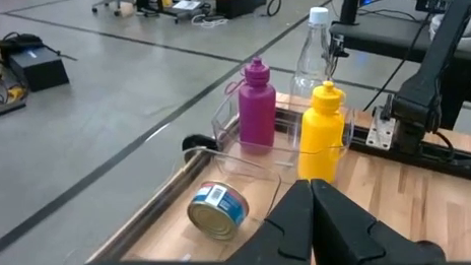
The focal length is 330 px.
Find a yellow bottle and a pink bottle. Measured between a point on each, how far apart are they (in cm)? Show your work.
Yellow bottle: at (322, 126), depth ≈ 54.2 cm
Pink bottle: at (256, 93), depth ≈ 61.8 cm
Difference across the image ≈ 13.0 cm
Depth difference = 61.8 − 54.2 = 7.6 cm
Distance = √(difference across the image² + depth difference²) = √(13.0² + 7.6²) = 15.1 cm
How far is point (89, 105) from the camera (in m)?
2.52
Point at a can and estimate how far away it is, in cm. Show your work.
Location: (218, 207)
Edges: (195, 196), (240, 223)
Size in the image = √((240 − 195)² + (223 − 196)²) = 52 px
True size ≈ 7.5 cm
Distance = focal length × true size ÷ size in the image = 330 × 7.5 ÷ 52 = 47.6 cm
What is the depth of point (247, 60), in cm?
338.3
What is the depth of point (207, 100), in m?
2.66
